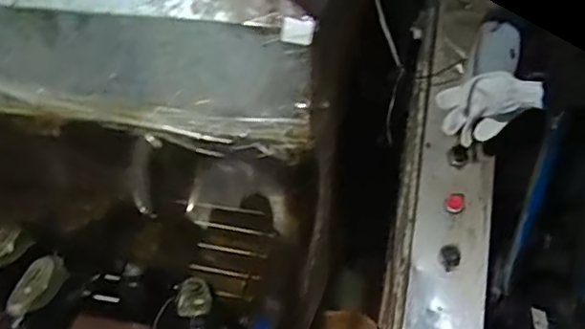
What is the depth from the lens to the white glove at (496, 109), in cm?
95.7
